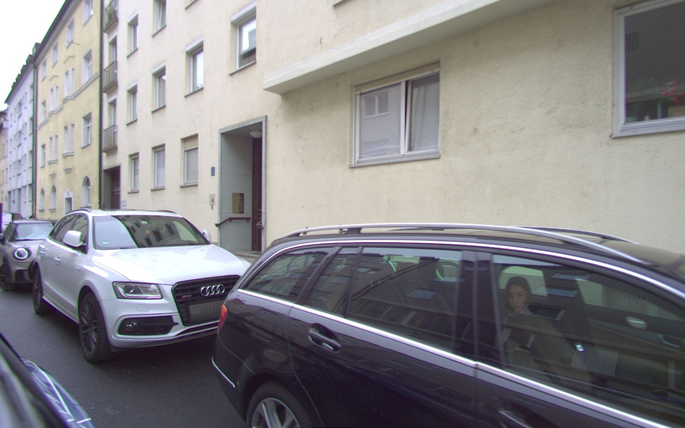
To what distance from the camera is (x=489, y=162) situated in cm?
513

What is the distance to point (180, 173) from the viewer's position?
38.1 ft

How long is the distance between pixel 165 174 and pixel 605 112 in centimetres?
1241

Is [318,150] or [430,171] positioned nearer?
[430,171]

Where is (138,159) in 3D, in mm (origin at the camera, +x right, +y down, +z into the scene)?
(-8458, -2221, 15170)

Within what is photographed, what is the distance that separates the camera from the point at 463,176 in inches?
211

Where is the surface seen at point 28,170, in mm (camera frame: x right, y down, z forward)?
(-26759, -3574, 30879)

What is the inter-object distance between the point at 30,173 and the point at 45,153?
5.82m

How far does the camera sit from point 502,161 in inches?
198

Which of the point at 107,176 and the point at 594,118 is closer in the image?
the point at 594,118

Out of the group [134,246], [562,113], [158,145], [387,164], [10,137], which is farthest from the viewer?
[10,137]

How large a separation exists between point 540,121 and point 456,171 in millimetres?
1264

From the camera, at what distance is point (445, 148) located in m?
5.56

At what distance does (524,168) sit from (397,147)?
7.18 ft

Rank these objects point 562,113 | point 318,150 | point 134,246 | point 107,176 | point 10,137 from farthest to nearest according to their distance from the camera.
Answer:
point 10,137, point 107,176, point 318,150, point 562,113, point 134,246

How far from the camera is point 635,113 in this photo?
13.6 feet

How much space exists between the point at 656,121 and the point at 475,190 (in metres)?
2.12

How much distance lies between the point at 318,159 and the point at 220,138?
152 inches

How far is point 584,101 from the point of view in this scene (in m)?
4.40

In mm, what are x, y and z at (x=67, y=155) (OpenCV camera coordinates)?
(-15963, -3281, 21055)

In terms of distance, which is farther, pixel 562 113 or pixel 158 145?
pixel 158 145

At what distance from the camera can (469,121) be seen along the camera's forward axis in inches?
208

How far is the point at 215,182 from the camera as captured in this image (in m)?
10.1
